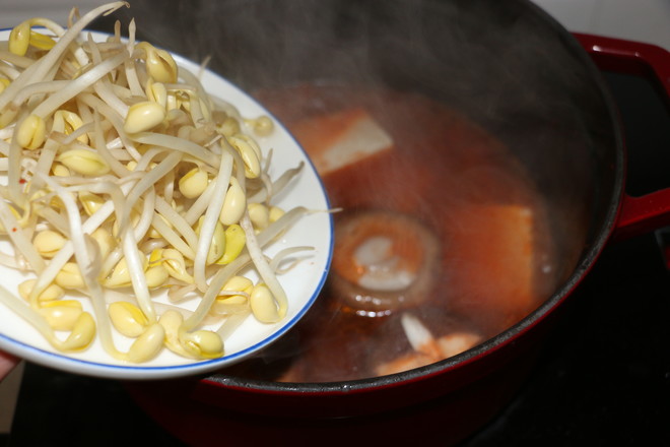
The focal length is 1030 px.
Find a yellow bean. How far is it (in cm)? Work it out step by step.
Location: (84, 162)
Edge pixels: (59, 155), (109, 169)
Apparent size = sqrt((109 - 59)^2 + (169 - 155)^2) = 52 px
Actual size ≈ 1.3 cm
Depth = focal length * actual size / apparent size = 1030 * 1.3 / 52 = 25.8 cm
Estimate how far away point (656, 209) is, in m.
0.296
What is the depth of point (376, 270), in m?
0.350
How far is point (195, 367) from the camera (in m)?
0.254
